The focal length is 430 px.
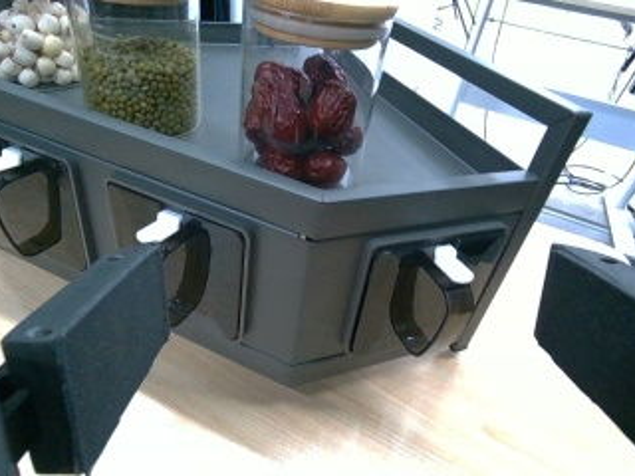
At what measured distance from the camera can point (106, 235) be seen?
0.807ft

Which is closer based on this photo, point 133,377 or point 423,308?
point 133,377

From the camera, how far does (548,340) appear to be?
0.096m

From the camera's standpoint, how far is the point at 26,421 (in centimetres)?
6.1

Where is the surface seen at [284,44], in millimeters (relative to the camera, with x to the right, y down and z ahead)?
(-13, -77, 171)

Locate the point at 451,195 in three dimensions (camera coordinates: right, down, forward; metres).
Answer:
(0.063, -0.020, 0.204)

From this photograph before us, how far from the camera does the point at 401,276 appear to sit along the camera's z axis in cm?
21.7

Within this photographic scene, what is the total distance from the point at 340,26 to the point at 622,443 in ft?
1.009

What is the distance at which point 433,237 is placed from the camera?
211 mm

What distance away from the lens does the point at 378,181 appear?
9.30 inches

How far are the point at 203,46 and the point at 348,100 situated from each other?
0.264 m

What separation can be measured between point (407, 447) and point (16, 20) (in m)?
0.341

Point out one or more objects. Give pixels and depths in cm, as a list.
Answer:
- angled drawer (425, 292): 21.8 cm

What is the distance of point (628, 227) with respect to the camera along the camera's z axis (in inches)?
63.51

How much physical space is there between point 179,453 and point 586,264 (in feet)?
0.753

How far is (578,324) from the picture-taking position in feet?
0.281

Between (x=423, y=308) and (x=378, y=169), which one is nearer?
(x=423, y=308)

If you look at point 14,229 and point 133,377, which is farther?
point 14,229
